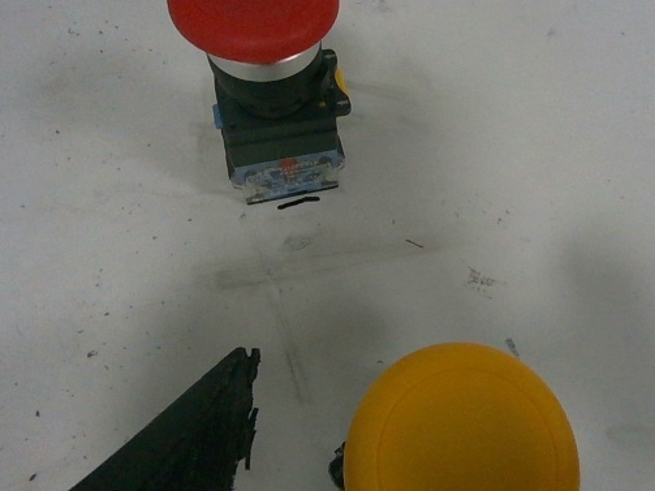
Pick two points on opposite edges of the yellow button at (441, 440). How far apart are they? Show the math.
True span ≈ 3.8 cm
Endpoints: (347, 440), (574, 440)
Apparent span = 574 - 347 = 227 px
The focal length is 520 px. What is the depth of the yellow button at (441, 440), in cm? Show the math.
Depth = focal length · true span / apparent span = 520 · 3.8 / 227 = 8.7 cm
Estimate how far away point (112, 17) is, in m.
0.208
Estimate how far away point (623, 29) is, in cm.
23.7
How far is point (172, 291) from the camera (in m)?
0.165
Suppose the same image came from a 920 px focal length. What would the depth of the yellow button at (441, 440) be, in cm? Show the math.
Depth = focal length · true span / apparent span = 920 · 3.8 / 227 = 15.4 cm
